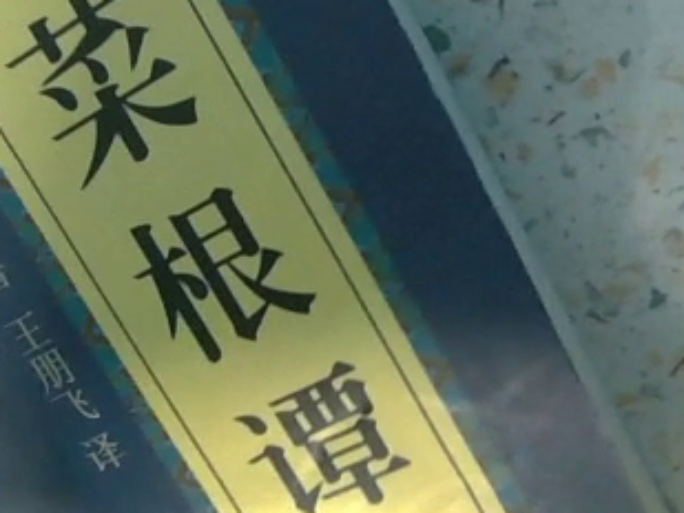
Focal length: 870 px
Tell me the distance from the viewpoint to the surface at column 384, row 500.
A. 10.1 cm
B. 3.4 cm
C. 5.9 cm

A.

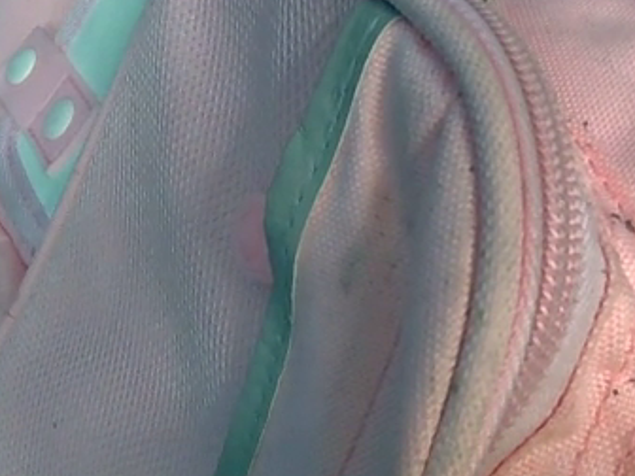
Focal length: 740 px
Tell me the distance from the viewpoint to the surface at column 490, row 191.
A. 4.1 cm
B. 8.1 cm

B.

